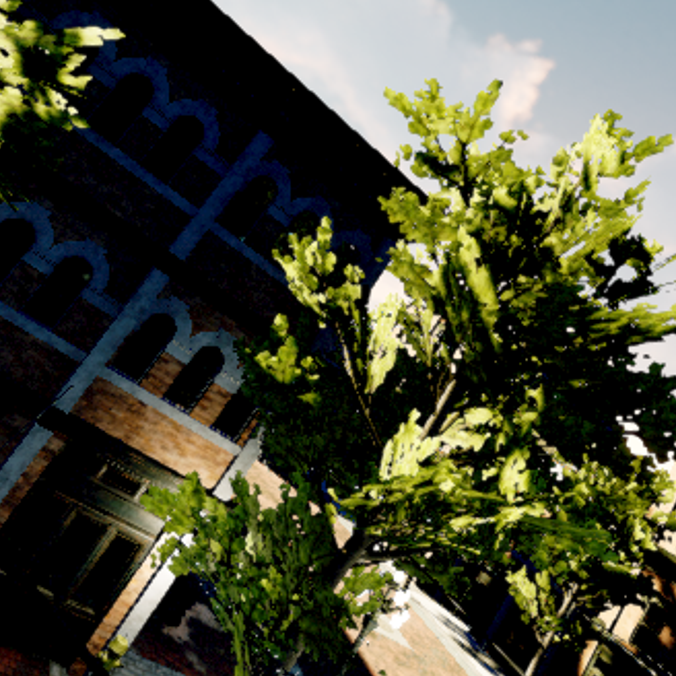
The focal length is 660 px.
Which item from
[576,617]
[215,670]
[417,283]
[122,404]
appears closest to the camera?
[417,283]

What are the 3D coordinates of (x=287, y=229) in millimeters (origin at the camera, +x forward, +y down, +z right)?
(11448, -1963, -869)

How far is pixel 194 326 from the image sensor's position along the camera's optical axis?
36.2ft

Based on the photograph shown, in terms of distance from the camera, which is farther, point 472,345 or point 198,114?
point 198,114

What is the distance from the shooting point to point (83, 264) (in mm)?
10450

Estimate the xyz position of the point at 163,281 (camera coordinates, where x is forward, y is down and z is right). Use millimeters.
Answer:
(10537, -972, -2728)

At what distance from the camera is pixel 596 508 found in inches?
331

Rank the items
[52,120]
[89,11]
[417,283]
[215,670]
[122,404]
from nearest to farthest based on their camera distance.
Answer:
[52,120]
[417,283]
[89,11]
[122,404]
[215,670]

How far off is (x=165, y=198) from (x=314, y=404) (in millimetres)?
4430

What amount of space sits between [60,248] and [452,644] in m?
25.2

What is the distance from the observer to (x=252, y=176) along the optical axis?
35.5 ft

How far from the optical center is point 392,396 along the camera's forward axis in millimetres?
9853

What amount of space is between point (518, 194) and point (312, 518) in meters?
4.33

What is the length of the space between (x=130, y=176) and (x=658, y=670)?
2663cm

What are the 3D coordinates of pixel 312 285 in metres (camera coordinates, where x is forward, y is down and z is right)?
(7.81, -0.67, -0.29)

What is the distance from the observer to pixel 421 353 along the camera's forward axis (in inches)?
343

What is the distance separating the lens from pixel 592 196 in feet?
22.0

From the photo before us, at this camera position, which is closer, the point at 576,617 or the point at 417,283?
the point at 417,283

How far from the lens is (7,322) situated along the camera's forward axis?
10.1 meters

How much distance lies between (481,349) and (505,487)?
1576 mm

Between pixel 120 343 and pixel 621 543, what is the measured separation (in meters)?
21.6

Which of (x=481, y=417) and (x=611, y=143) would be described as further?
(x=481, y=417)

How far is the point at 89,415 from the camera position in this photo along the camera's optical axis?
1074 cm
